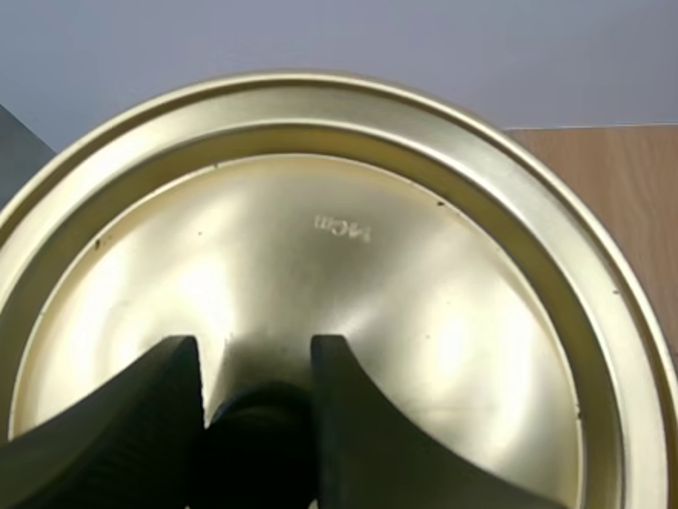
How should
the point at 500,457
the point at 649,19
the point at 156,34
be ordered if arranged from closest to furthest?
1. the point at 500,457
2. the point at 649,19
3. the point at 156,34

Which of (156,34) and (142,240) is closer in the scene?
(142,240)

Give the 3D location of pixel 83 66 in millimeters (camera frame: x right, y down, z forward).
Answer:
(-209, -154, 472)

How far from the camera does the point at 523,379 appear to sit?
14.2cm

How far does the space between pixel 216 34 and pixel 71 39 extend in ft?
0.384

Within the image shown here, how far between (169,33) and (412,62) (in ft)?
0.596

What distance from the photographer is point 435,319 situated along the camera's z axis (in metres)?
0.145

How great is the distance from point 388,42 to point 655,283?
0.258 metres

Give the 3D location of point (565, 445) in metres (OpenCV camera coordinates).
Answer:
(0.051, 0.043, 0.139)

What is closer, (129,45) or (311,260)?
(311,260)

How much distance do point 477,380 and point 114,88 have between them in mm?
453

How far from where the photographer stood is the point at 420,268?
147 millimetres

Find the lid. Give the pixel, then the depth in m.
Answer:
(340, 240), 0.150 m

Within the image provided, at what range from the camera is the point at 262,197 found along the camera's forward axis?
0.152 meters

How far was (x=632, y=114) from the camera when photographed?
18.76 inches

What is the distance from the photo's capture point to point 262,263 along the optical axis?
0.150 m

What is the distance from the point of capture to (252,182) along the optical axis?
15.3cm

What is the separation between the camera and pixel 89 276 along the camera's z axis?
0.501ft
